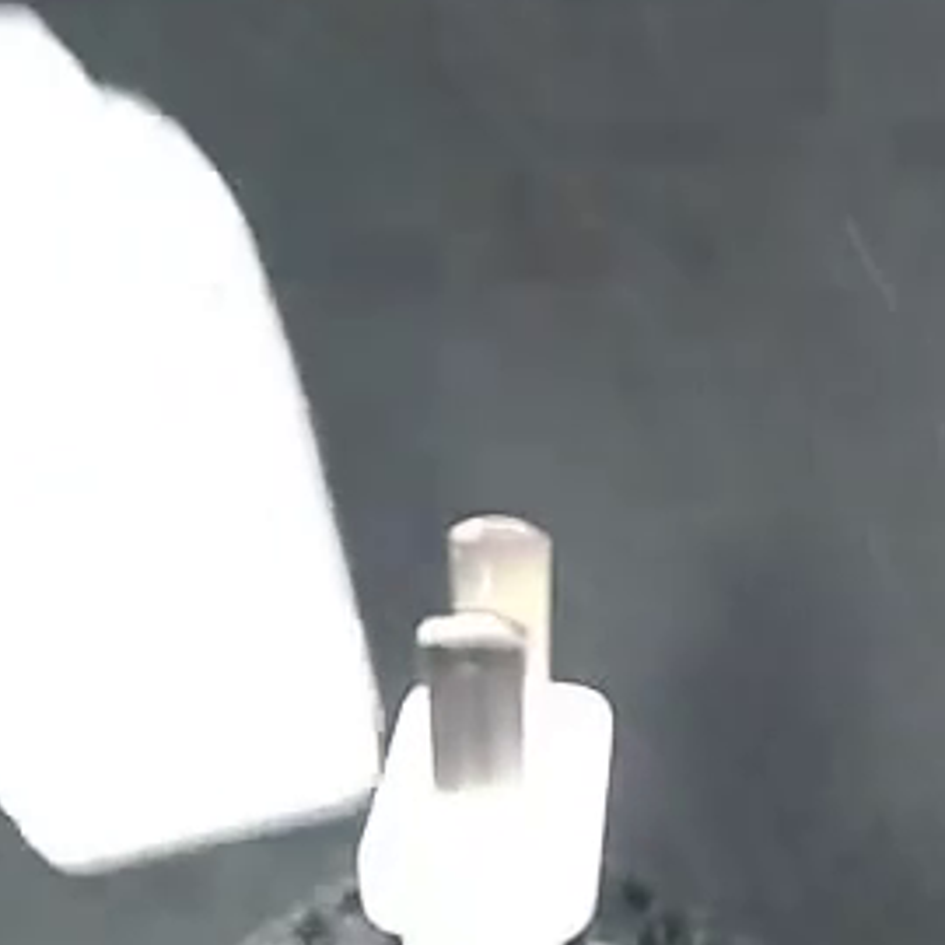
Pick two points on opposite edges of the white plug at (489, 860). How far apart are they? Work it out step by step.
Physical size ~ 1.9 cm
Edges: (364, 830), (596, 886)
Size in pixels = sqrt((596 - 364)**2 + (886 - 830)**2) = 239 px
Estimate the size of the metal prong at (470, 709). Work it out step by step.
Physical size ~ 1.3 cm
Edges: (470, 610), (470, 789)
Size in pixels = 789 - 610 = 179 px
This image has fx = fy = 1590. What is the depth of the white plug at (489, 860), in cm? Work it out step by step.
Depth = focal length * physical size / size in pixels = 1590 * 1.9 / 239 = 12.6 cm
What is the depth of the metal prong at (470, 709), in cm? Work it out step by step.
Depth = focal length * physical size / size in pixels = 1590 * 1.3 / 179 = 11.5 cm
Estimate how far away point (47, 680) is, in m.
0.142
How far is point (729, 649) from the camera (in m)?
0.146
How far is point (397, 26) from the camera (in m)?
0.130
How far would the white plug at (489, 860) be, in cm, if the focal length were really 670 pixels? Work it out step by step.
Depth = focal length * physical size / size in pixels = 670 * 1.9 / 239 = 5.3 cm
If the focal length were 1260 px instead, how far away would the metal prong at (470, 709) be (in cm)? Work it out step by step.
Depth = focal length * physical size / size in pixels = 1260 * 1.3 / 179 = 9.2 cm
